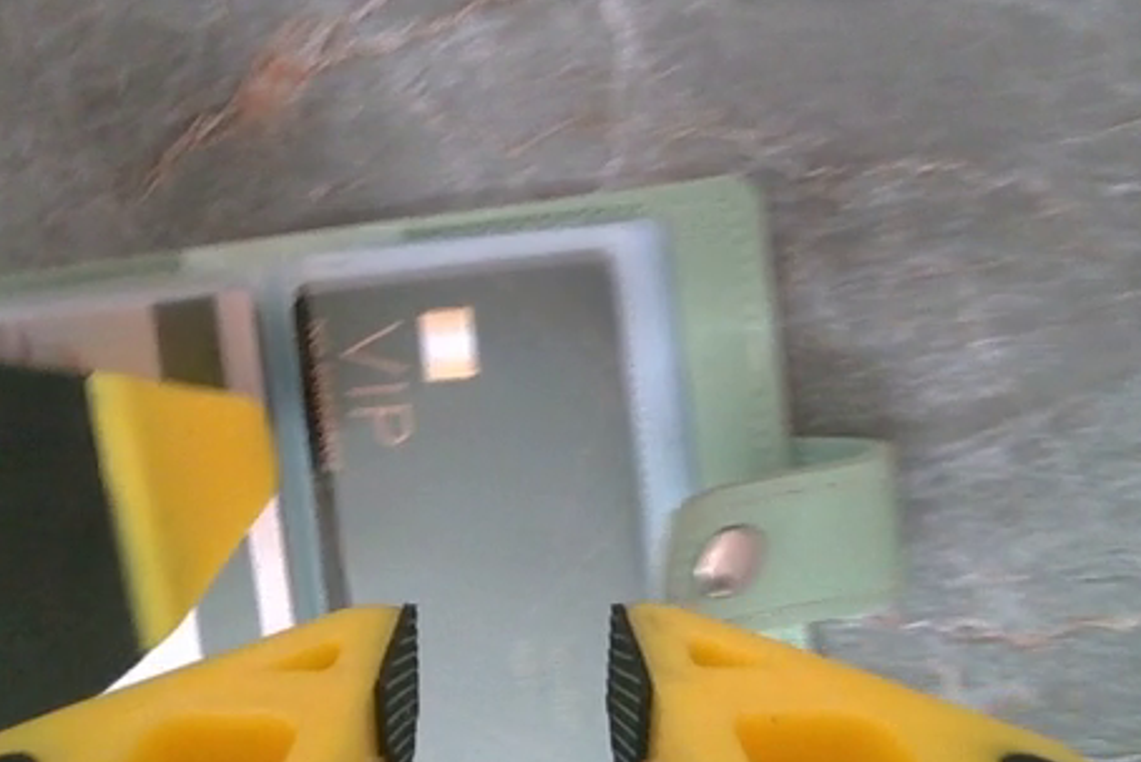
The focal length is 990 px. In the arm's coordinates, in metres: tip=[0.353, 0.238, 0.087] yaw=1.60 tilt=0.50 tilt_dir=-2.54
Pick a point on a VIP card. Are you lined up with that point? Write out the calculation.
VIP card: pixel (501, 441)
Spot straight below the gripper: (636, 479)
Offset right in the picture ≈ -0.023 m
Offset up in the picture ≈ 0.006 m
Picture right, in the arm's axes = (cos(yaw), sin(yaw)) = (cos(1.60), sin(1.60)) = (-0.029, 1.000)
Picture up, in the arm's axes = (-sin(yaw), cos(yaw)) = (-1.000, -0.029)
Move = offset right * picture right + offset up * picture up = -0.023 * (-0.029, 1.000) + 0.006 * (-1.000, -0.029) = (-0.005, -0.023) m
New position = tip + move = (0.353, 0.238) + (-0.005, -0.023) = (0.348, 0.215) m
Distance to move = sqrt((-0.005)^2 + (-0.023)^2) = 0.024 m
Lined up (within 0.02 m)? 0.024 >= 0.02, so no
